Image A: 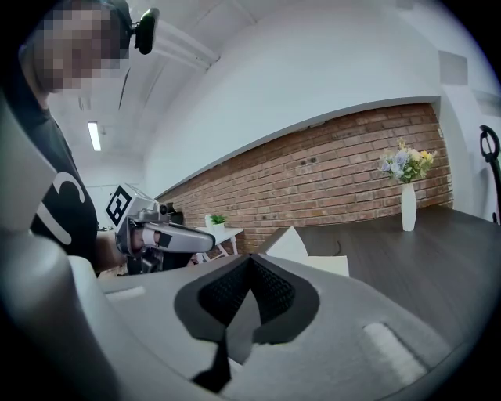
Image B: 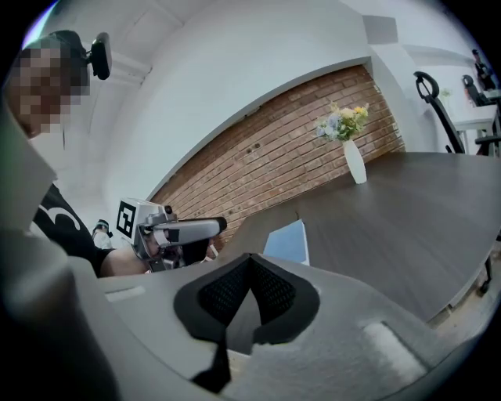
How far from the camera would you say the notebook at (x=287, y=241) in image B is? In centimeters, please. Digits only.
36

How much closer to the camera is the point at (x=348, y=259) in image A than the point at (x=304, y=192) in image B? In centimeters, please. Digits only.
44

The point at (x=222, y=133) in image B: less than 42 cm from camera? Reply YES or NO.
NO.

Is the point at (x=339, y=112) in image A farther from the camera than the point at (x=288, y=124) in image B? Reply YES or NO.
NO.

